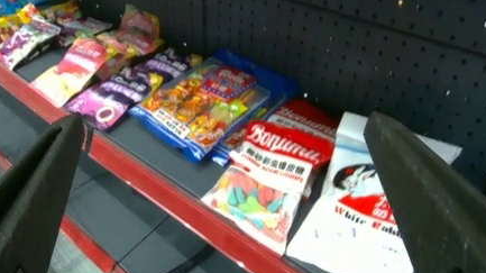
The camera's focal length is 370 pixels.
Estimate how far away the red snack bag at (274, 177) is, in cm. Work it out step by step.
True span: about 11.7 cm
Edge pixels: (233, 151), (302, 195)
Span in pixels = sqrt((302 - 233)^2 + (195 - 151)^2) = 82 px
Depth = focal length * true span / span in pixels = 370 * 11.7 / 82 = 52.8 cm
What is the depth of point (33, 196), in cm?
8.9
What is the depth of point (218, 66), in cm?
68.5
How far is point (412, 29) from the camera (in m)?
0.501
